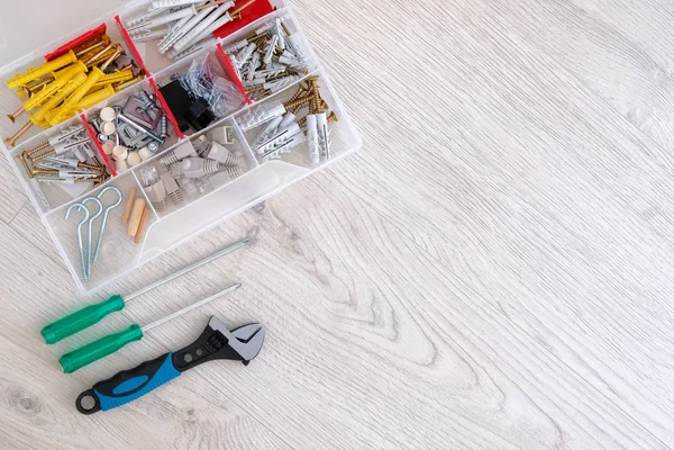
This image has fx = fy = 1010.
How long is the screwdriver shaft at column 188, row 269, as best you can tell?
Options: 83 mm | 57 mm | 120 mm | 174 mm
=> 120 mm
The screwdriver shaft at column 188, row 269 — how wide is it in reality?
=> 4 mm.
